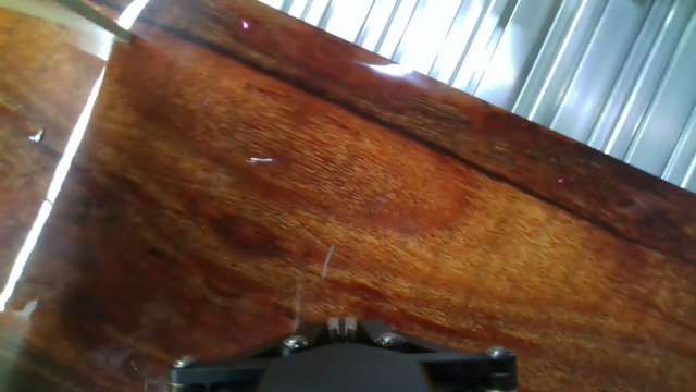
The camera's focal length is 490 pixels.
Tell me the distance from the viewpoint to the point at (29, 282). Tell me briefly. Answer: 49.7 centimetres from the camera.
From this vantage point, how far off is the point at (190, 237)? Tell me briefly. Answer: Around 49.1 centimetres.
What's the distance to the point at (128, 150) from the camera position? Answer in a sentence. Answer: The camera is 49.2 centimetres from the point at (128, 150).
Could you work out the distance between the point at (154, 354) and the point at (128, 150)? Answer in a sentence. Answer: It's about 20.5 centimetres.
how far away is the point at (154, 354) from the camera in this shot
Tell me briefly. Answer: About 49.3 centimetres from the camera.
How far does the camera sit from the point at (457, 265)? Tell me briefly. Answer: About 48.2 centimetres.
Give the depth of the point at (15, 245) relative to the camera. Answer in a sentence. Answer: I'd say 49.7 centimetres.
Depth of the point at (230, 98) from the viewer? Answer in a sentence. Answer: It's about 48.8 centimetres away.
